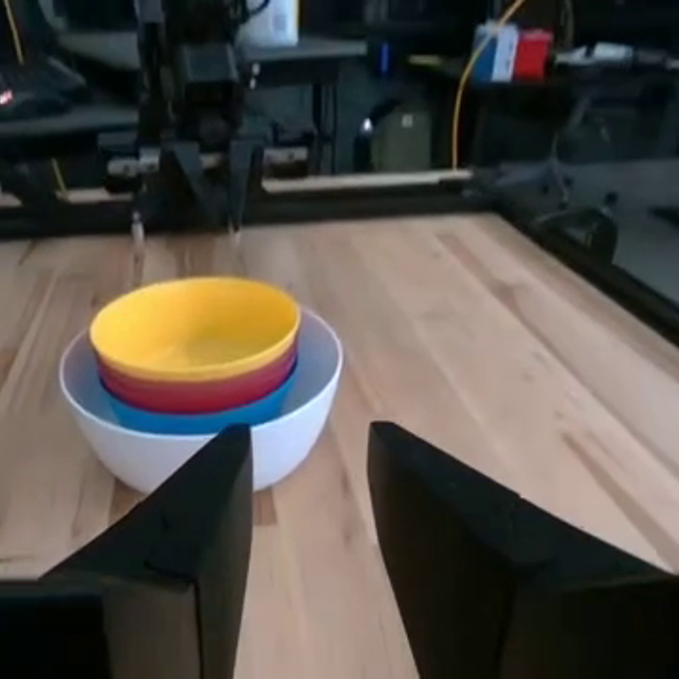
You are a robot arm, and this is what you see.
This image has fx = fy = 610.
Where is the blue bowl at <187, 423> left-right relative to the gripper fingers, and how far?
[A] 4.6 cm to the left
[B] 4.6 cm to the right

A

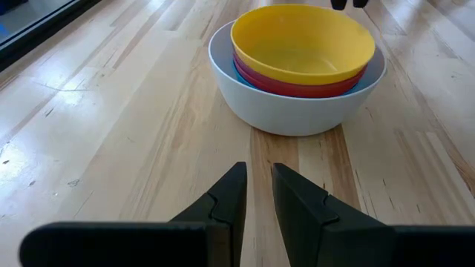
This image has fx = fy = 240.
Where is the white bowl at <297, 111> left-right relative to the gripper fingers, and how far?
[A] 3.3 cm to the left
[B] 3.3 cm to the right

B

